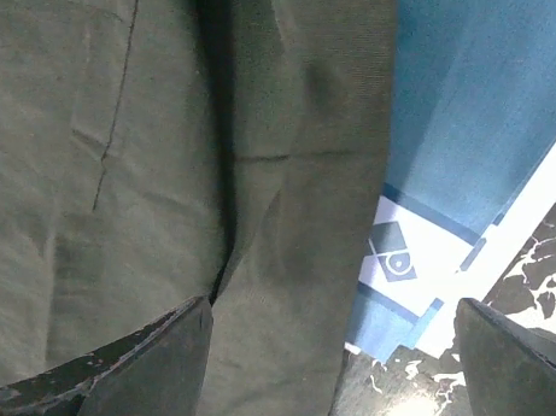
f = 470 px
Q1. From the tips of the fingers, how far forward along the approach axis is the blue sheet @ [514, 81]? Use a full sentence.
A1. The blue sheet @ [514, 81] lies ahead of the gripper tips, along the gripper axis, by 72 millimeters.

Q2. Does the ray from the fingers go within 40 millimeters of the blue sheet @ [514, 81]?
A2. Nope

